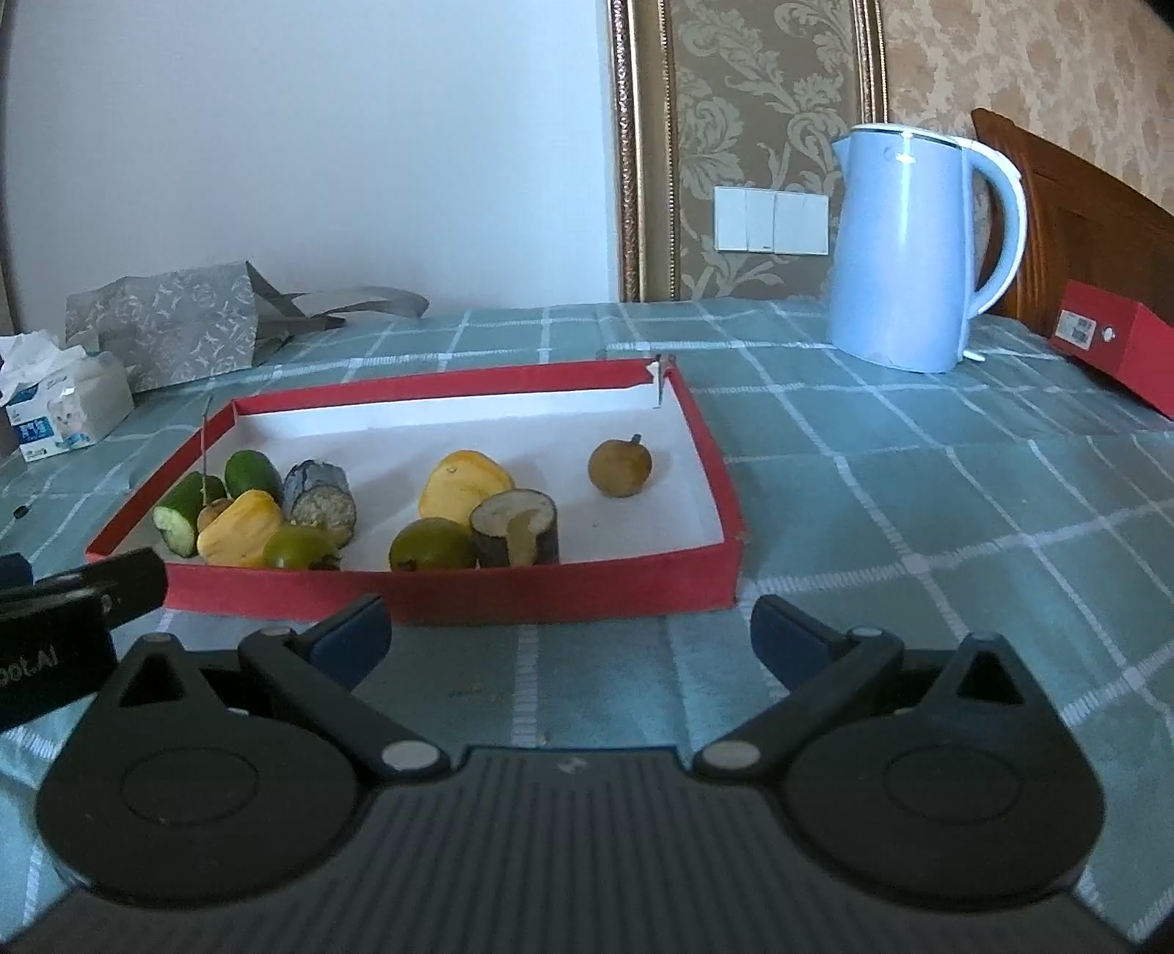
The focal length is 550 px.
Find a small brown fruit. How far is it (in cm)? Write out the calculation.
Position in the image: (621, 465)
Opposite edges: (588, 473), (651, 461)
Size in the image = sqrt((651 - 588)^2 + (473 - 461)^2) = 64 px
Physical size ≈ 3.2 cm
Distance from the camera = focal length * physical size / size in the image = 550 * 3.2 / 64 = 27.5 cm
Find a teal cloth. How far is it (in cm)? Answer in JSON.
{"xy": [1004, 494], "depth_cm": 26.0}
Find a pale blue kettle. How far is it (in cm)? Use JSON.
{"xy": [902, 299], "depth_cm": 42.3}
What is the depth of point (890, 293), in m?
0.429
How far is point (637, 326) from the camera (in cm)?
55.5
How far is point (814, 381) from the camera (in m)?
0.414
